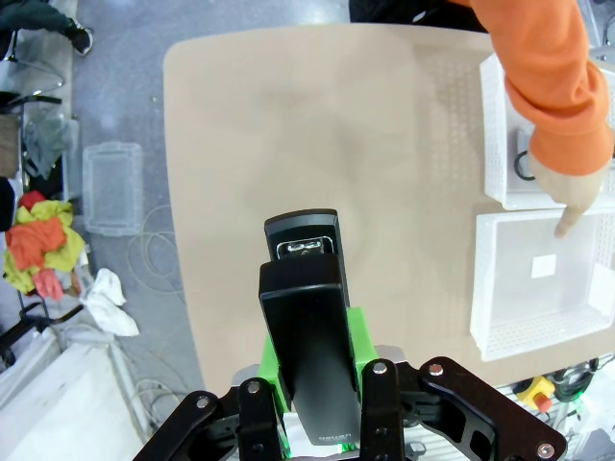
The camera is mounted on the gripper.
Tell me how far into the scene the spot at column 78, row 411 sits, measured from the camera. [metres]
1.197 m.
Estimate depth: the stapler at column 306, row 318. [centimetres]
11.4 cm.
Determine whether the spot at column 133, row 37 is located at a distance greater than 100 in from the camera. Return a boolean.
False
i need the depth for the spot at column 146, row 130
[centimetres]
124.3 cm.
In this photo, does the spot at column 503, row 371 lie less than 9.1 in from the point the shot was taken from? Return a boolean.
False
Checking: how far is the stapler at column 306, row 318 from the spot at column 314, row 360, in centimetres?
1.8 cm.
